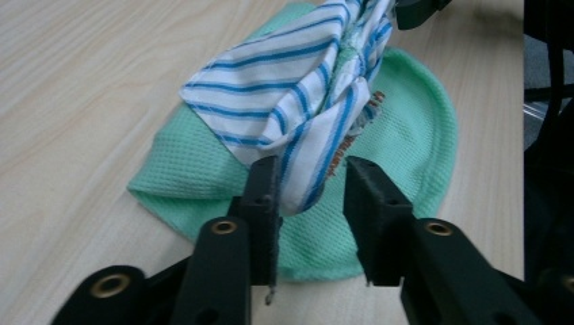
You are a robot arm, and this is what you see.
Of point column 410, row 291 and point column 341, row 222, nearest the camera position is point column 410, row 291.
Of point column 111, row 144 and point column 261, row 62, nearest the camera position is point column 261, row 62.
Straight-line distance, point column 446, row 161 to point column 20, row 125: 0.237 m.
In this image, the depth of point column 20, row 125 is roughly 0.151 m.
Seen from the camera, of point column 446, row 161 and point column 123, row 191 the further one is point column 446, row 161.
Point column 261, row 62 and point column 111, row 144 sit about 0.092 m from each other.
